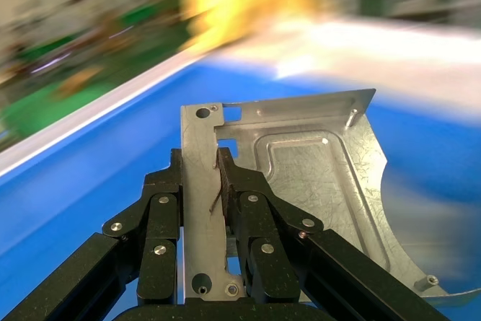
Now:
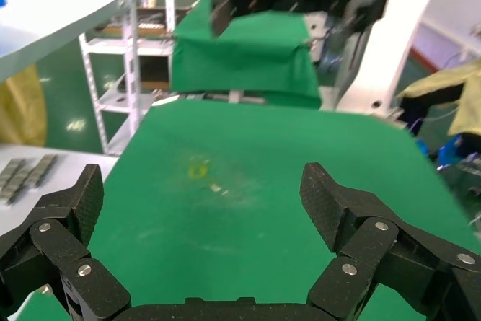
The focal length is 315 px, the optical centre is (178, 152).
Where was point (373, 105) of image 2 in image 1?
out of view
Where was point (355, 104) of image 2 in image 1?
out of view
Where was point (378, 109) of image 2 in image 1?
out of view
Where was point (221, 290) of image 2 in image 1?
out of view
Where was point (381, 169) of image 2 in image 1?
out of view
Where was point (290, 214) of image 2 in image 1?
out of view
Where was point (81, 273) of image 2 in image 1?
on the gripper
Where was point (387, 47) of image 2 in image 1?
out of view
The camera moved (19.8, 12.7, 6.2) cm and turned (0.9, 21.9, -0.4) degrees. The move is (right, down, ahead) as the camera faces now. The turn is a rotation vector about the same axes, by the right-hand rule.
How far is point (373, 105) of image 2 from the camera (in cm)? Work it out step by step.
Same point in image 1: out of view, so can't triangulate
Depth by eye ≈ 189.7 cm
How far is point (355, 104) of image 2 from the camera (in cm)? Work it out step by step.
Same point in image 1: out of view, so can't triangulate
Depth by eye ≈ 191.2 cm
